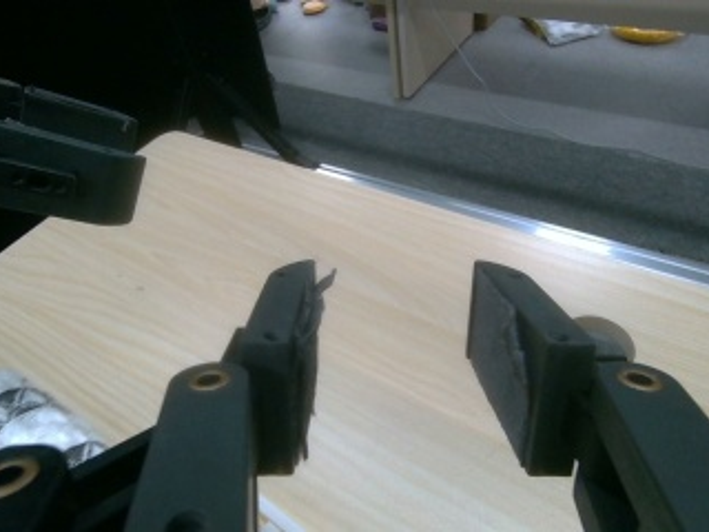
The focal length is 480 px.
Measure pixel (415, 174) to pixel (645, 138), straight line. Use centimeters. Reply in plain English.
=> The segment joining pixel (415, 174) and pixel (645, 138) has a length of 68 cm.
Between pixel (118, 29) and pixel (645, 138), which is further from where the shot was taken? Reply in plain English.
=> Of pixel (645, 138) and pixel (118, 29), the one farther from the camera is pixel (645, 138).
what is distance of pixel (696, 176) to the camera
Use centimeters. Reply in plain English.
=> Pixel (696, 176) lies at roughly 129 cm from the camera.
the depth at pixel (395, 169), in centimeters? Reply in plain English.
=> The scene depth at pixel (395, 169) is 149 cm.
